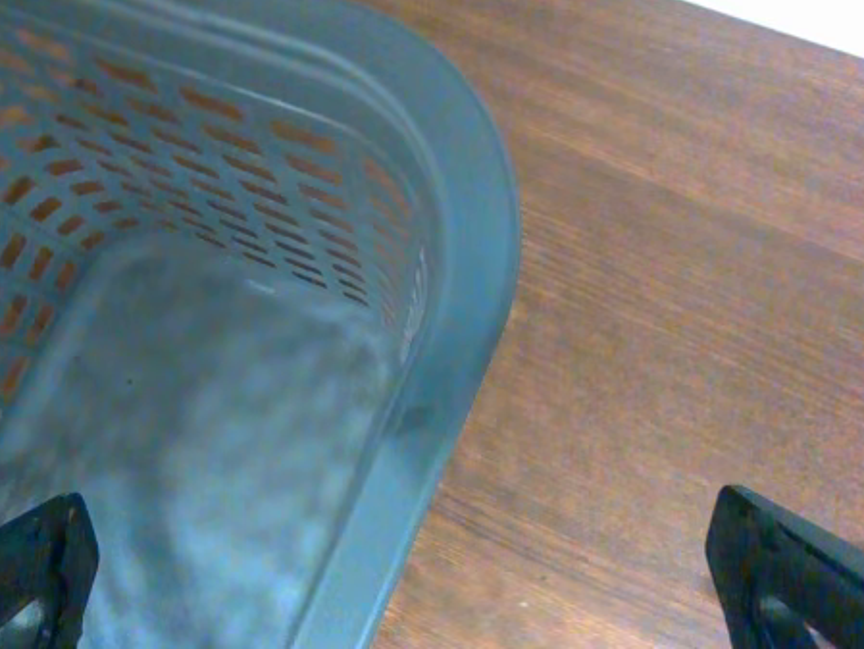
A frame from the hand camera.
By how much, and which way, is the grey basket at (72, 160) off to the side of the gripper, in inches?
Measured left/right from the fingertips, the grey basket at (72, 160) sits 7.2 in to the left.

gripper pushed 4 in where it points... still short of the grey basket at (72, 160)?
yes

